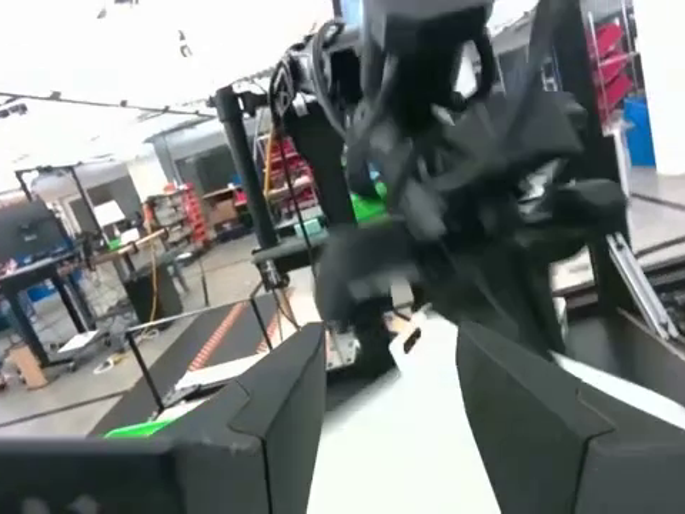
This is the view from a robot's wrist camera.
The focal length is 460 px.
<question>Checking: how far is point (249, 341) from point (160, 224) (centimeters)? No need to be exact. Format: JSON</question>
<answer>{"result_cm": 217}</answer>
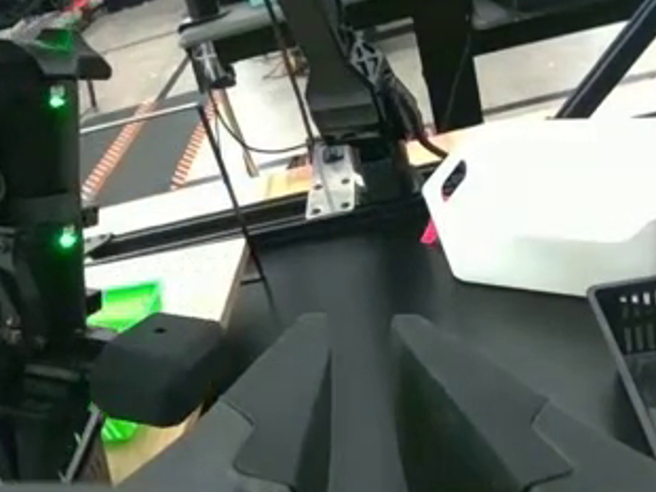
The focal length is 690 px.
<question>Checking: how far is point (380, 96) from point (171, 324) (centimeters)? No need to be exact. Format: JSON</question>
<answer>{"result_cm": 37}</answer>
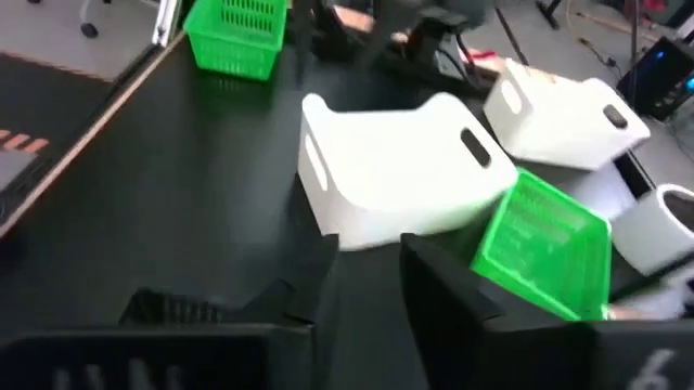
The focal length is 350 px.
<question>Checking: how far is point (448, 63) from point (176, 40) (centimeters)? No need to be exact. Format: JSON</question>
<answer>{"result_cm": 42}</answer>
